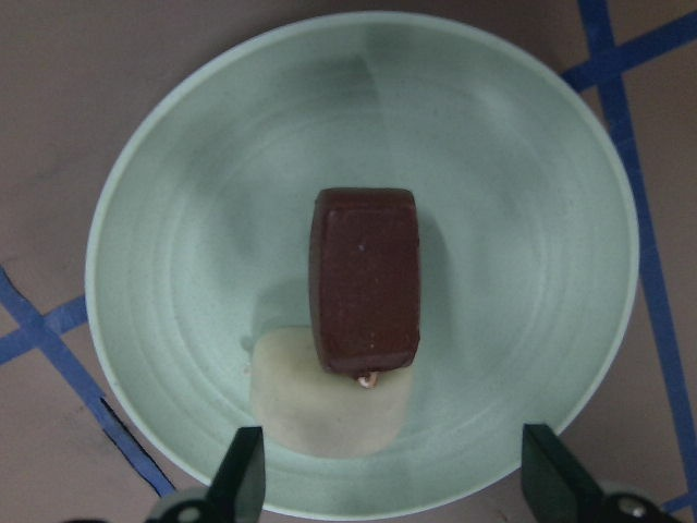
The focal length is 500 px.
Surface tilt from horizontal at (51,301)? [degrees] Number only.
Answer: 0
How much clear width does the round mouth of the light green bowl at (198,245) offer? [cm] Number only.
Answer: 19
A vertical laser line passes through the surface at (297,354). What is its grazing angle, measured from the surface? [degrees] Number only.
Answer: 18
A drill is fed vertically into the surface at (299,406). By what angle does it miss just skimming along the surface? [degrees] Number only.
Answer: 70
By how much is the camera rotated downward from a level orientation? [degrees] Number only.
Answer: 68
